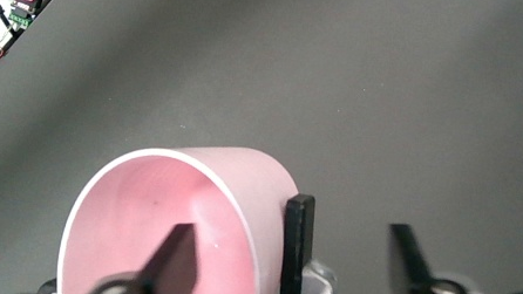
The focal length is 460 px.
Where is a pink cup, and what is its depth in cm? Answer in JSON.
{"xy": [232, 192], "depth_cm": 13.7}
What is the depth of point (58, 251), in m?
0.64
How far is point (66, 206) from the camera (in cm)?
63.1
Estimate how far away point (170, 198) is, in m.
0.20
